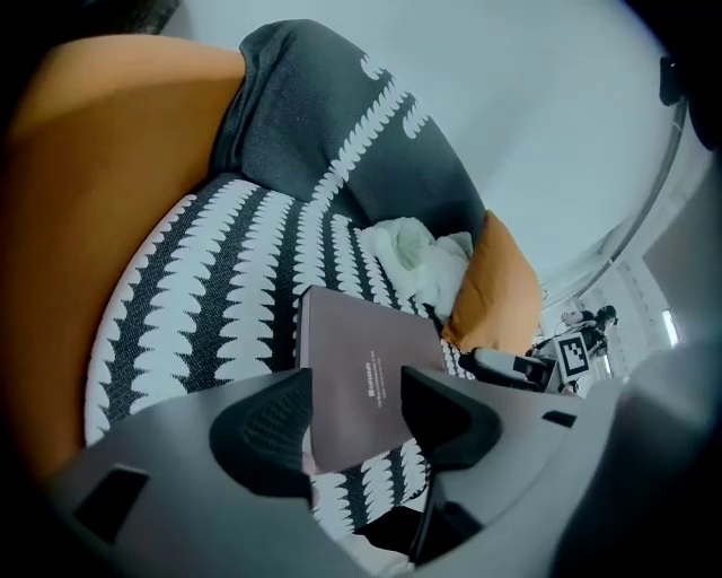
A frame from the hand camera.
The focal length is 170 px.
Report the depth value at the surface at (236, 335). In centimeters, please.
13.2 cm

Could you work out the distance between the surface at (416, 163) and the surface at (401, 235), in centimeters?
16.9 cm

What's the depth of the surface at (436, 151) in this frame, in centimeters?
30.9 cm

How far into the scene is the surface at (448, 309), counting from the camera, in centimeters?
40.5 cm

